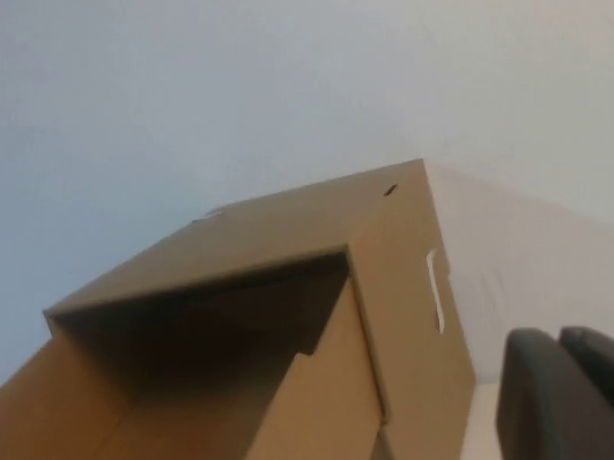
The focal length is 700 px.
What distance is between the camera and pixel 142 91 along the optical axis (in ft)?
2.769

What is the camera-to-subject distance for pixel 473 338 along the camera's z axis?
82.4cm

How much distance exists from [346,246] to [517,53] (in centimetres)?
34.7

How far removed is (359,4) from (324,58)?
0.219 ft

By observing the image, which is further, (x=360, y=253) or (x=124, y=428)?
(x=124, y=428)

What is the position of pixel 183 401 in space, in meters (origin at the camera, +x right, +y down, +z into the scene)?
(-0.121, 0.168, 0.677)

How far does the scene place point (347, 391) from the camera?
0.459 meters

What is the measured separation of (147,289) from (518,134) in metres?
0.419

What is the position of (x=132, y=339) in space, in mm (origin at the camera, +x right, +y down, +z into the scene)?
(-182, 114, 721)

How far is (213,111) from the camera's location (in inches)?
32.56

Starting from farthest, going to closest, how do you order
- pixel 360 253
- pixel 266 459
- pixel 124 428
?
pixel 124 428 > pixel 360 253 > pixel 266 459

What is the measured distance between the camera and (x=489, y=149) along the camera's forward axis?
2.485ft

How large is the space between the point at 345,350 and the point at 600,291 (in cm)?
41.9

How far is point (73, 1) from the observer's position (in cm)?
83.9

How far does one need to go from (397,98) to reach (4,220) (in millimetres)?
556

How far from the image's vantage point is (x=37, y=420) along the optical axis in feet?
1.955

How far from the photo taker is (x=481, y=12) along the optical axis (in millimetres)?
722

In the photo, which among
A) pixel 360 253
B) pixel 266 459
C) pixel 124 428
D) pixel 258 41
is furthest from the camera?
pixel 258 41

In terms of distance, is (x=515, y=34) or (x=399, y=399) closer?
(x=399, y=399)

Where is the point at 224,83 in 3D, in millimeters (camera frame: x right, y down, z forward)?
(-96, -170, 814)

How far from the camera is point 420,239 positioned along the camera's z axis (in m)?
0.689

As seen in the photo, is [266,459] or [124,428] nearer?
[266,459]

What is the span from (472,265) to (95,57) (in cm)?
51.2
